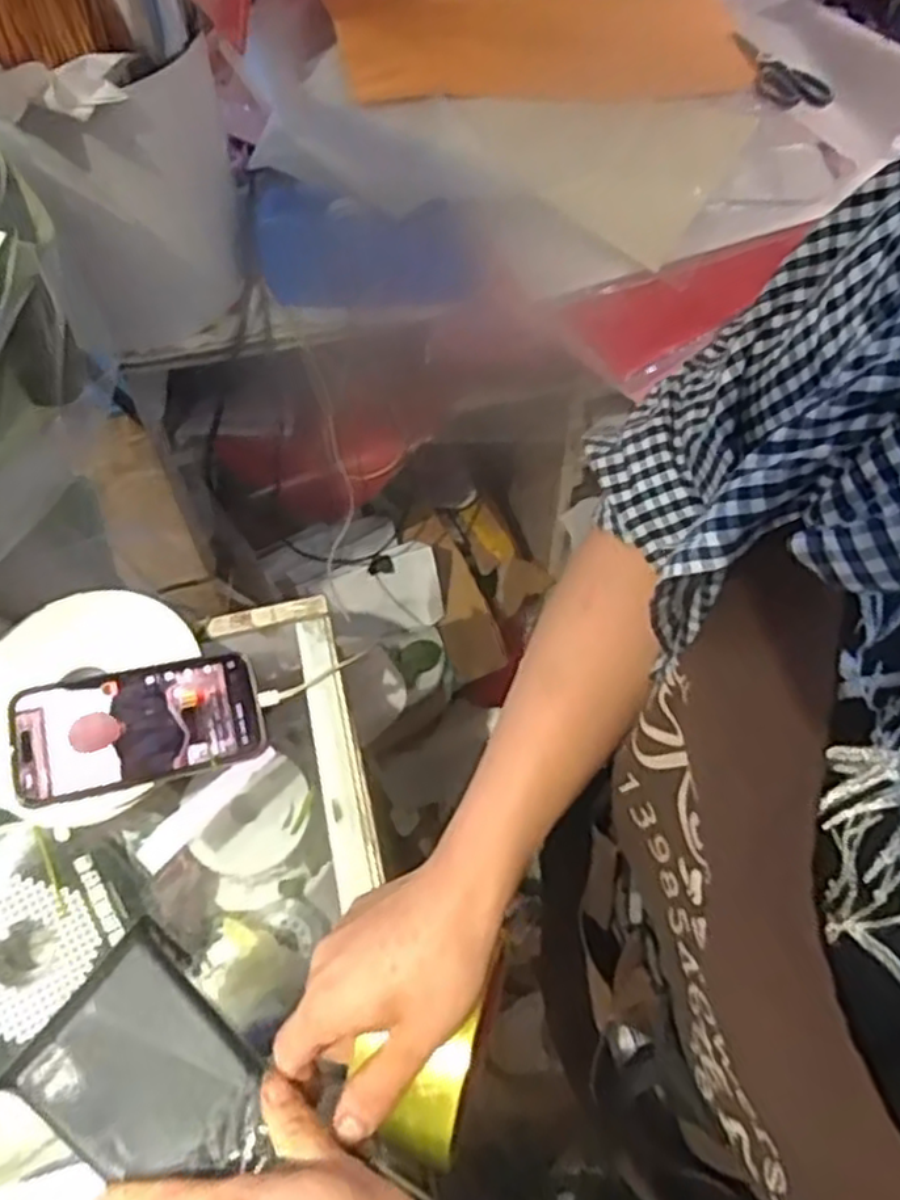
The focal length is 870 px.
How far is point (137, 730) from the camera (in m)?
0.552
